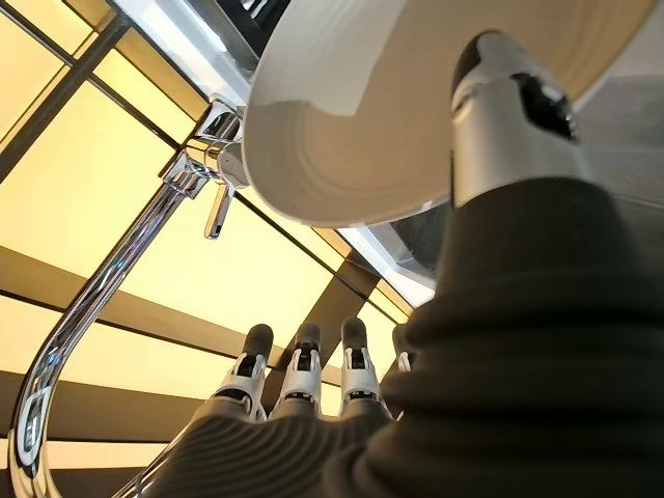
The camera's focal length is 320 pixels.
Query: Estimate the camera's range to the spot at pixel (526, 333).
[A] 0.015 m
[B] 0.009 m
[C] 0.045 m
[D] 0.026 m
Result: [C] 0.045 m
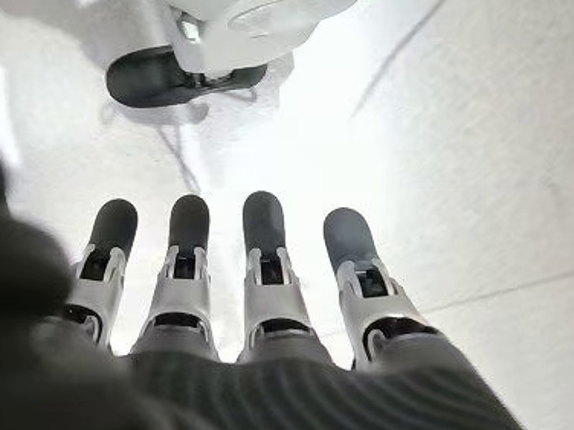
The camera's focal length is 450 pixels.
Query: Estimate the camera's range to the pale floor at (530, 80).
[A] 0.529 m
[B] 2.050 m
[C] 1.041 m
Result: [A] 0.529 m
